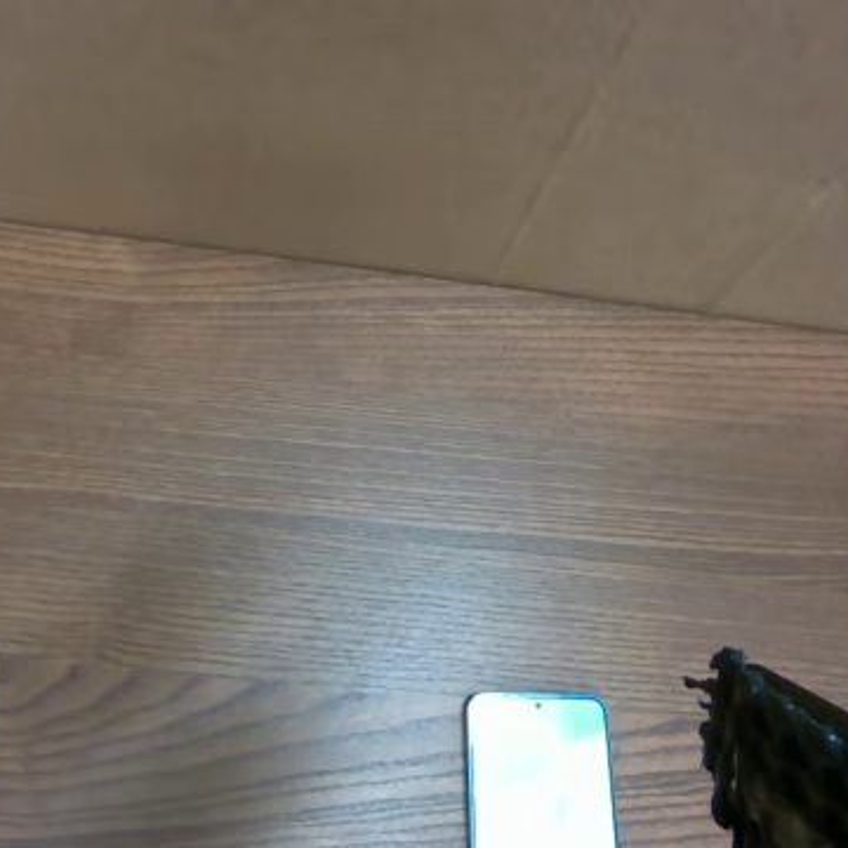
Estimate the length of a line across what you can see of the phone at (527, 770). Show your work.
Actual size ≈ 7.4 cm
Opposite edges: (469, 770), (611, 770)
Size in the image = 611 - 469 = 142 px
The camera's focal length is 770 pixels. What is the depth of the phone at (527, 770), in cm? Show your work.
Distance = focal length × actual size / size in the image = 770 × 7.4 / 142 = 40.1 cm
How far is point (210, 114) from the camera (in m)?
0.381
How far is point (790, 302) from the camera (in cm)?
49.4
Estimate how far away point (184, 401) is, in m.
0.446
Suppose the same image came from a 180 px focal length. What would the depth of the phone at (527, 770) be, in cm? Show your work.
Distance = focal length × actual size / size in the image = 180 × 7.4 / 142 = 9.4 cm
